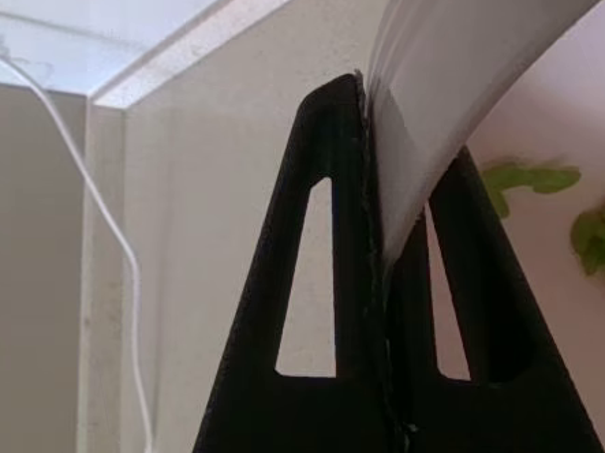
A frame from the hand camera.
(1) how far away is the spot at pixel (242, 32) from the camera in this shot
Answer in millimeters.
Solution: 802 mm
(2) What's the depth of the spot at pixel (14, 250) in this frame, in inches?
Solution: 38.1 in
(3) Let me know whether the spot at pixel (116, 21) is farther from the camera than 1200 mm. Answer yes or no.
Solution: no
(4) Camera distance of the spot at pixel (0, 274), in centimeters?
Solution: 95.7 cm
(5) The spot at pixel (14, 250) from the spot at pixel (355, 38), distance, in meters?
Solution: 0.498 m
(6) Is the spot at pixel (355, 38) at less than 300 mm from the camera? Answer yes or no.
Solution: no
